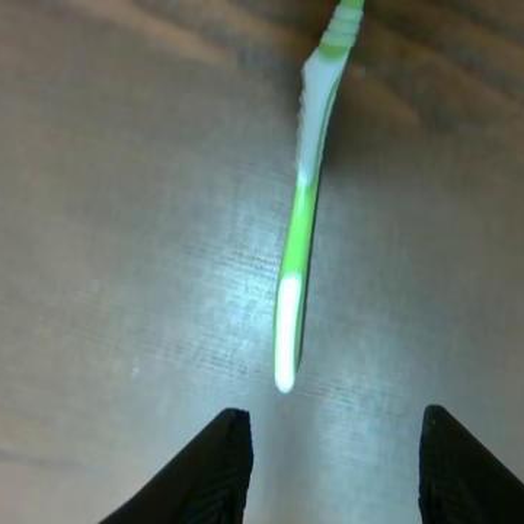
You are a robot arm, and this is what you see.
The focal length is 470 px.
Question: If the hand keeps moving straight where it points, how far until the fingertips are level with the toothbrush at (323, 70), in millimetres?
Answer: 75 millimetres

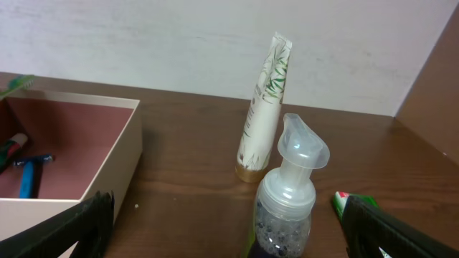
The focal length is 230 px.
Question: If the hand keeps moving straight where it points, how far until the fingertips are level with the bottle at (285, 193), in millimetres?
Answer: 60 millimetres

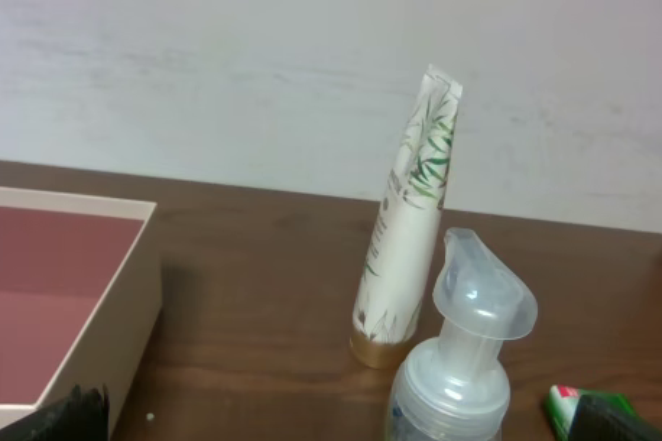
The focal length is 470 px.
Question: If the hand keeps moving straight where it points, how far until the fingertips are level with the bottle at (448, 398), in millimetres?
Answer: 59 millimetres

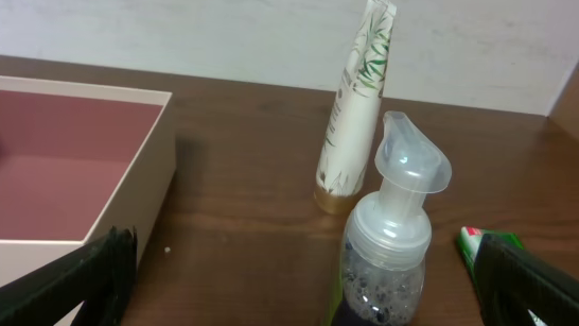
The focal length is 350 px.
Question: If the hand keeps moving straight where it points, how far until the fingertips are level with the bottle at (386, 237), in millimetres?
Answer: 59 millimetres

